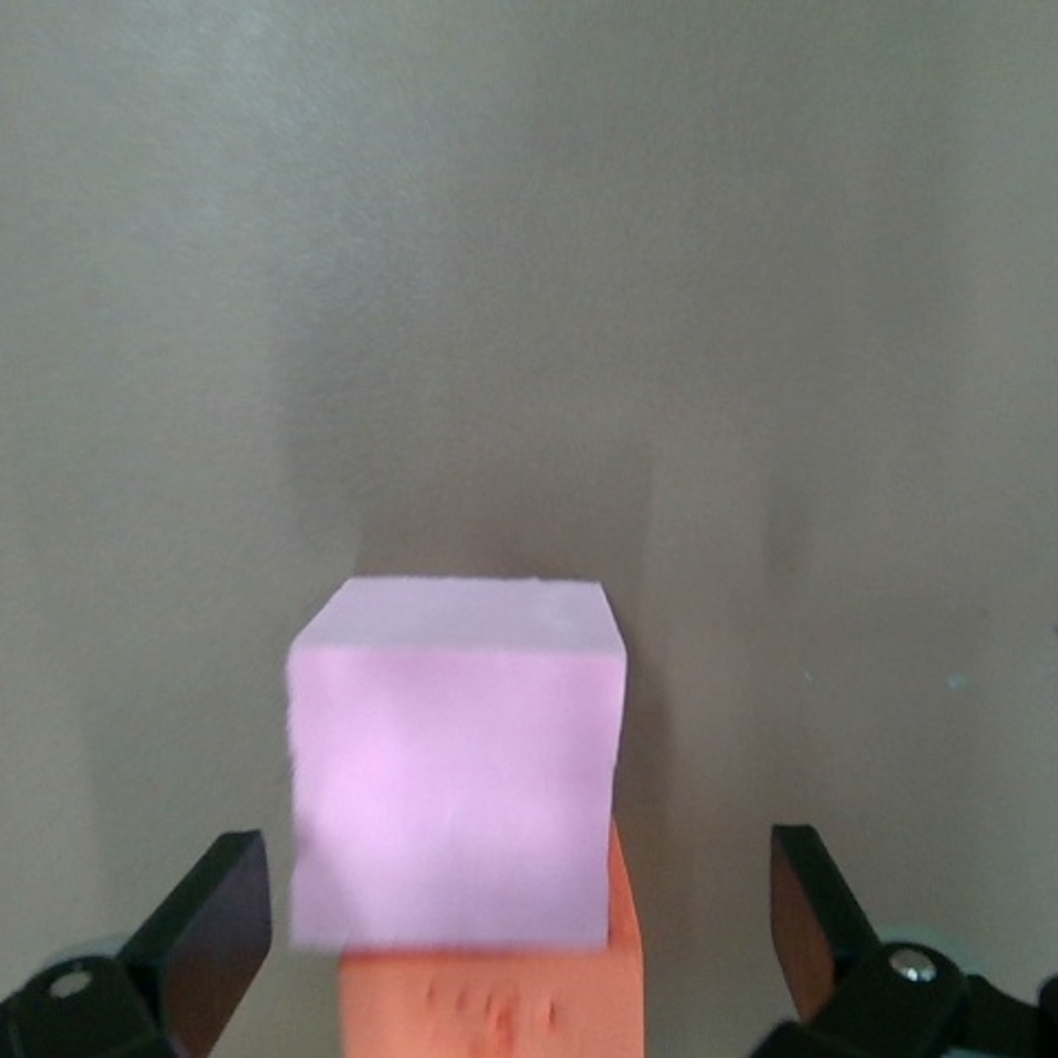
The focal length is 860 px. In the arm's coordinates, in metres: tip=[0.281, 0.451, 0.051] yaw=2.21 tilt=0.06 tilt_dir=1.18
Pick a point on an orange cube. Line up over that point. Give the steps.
Orange cube: pixel (503, 1003)
Where the gripper would land: (520, 843)
Error right in the picture ≈ -0.003 m
Error up in the picture ≈ -0.030 m
Picture right, in the arm's axes = (cos(yaw), sin(yaw)) = (cos(2.21), sin(2.21)) = (-0.597, 0.803)
Picture up, in the arm's axes = (-sin(yaw), cos(yaw)) = (-0.803, -0.597)
Move = error right × picture right + error up × picture up = -0.003 × (-0.597, 0.803) + (-0.030) × (-0.803, -0.597) = (0.026, 0.016) m
Target = tip + move = (0.281, 0.451) + (0.026, 0.016) = (0.307, 0.467) m
Length of the move = √(0.026² + 0.016²) = 0.031 m
Lined up before moving (within 0.02 m)? 0.031 ≥ 0.02, so no
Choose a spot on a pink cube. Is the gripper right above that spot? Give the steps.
Pink cube: pixel (459, 752)
Where the gripper would land: (520, 843)
Error right in the picture ≈ -0.010 m
Error up in the picture ≈ 0.024 m
Picture right, in the arm's axes = (cos(yaw), sin(yaw)) = (cos(2.21), sin(2.21)) = (-0.597, 0.803)
Picture up, in the arm's axes = (-sin(yaw), cos(yaw)) = (-0.803, -0.597)
Move = error right × picture right + error up × picture up = -0.010 × (-0.597, 0.803) + 0.024 × (-0.803, -0.597) = (-0.013, -0.022) m
Target = tip + move = (0.281, 0.451) + (-0.013, -0.022) = (0.268, 0.429) m
Length of the move = √((-0.013)² + (-0.022)²) = 0.026 m
Lined up (within 0.02 m)? 0.026 ≥ 0.02, so no
